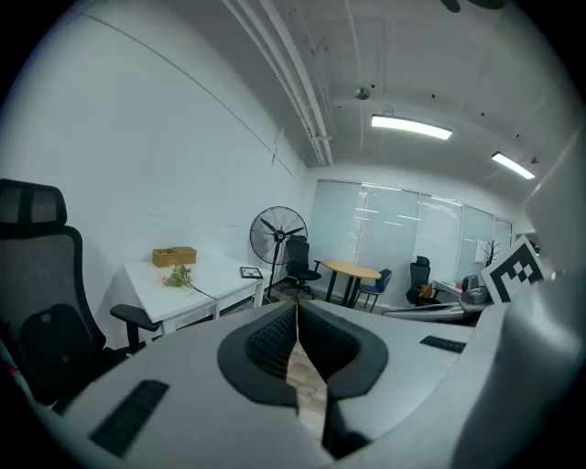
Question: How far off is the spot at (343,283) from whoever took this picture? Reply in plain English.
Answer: 8.4 feet or so.

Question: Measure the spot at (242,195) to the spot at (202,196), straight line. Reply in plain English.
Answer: 1.5 feet or so.

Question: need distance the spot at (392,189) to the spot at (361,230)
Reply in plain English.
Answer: About 3.4 feet.

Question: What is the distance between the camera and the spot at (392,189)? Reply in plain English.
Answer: Its depth is about 7.5 feet.

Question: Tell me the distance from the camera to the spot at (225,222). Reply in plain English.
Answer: About 4.2 feet.

